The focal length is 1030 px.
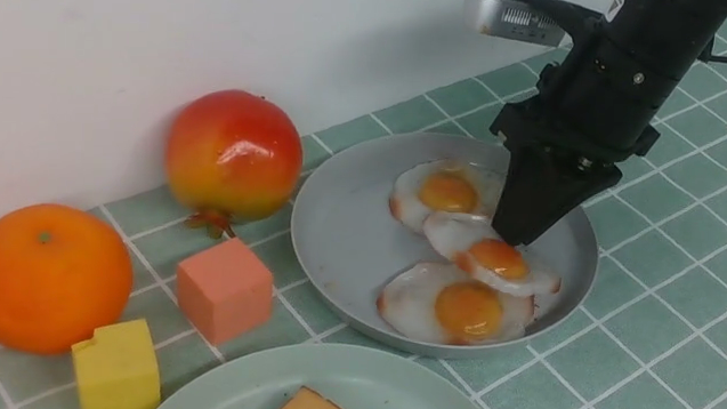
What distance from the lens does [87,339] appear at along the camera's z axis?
53.3cm

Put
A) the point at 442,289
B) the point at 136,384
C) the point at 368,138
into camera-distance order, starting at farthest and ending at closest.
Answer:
1. the point at 368,138
2. the point at 442,289
3. the point at 136,384

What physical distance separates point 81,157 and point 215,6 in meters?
0.112

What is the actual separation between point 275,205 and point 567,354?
0.192 metres

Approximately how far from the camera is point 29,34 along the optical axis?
535 millimetres

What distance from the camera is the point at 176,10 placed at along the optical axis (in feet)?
1.894

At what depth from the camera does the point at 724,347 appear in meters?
0.600

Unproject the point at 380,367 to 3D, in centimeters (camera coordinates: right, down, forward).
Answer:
(0.9, 8.5, 54.8)

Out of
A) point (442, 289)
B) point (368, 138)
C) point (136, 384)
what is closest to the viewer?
point (136, 384)

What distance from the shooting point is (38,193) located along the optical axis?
59.9cm

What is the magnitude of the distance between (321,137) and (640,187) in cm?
22.7

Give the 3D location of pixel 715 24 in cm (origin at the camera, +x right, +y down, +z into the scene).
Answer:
(17.8, -9.2, 50.5)

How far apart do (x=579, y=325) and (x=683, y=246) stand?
0.376 feet

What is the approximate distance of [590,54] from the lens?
52.2cm

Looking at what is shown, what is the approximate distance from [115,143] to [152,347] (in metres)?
0.147

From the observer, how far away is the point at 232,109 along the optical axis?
59.5 cm

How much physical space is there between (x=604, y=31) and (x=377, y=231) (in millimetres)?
198

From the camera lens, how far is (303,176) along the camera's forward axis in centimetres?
67.9

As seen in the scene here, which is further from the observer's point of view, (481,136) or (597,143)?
(481,136)

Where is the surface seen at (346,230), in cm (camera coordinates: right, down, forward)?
(-1.0, 1.6, 64.1)

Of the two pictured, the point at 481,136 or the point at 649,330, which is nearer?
the point at 649,330

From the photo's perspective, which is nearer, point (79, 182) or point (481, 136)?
point (79, 182)

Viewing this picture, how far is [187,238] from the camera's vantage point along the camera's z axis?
2.040 ft
